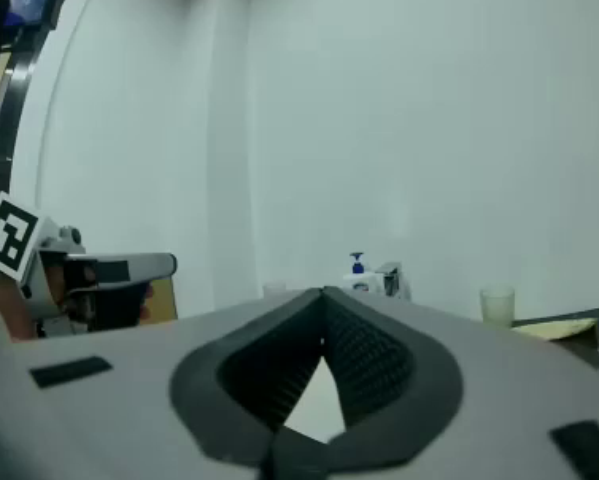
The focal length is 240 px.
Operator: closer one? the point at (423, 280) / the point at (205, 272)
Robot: The point at (423, 280).
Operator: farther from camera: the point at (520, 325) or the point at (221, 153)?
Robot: The point at (221, 153).
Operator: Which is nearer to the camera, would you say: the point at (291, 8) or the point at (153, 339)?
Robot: The point at (153, 339).
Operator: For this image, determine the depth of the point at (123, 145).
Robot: Approx. 83.5 cm.
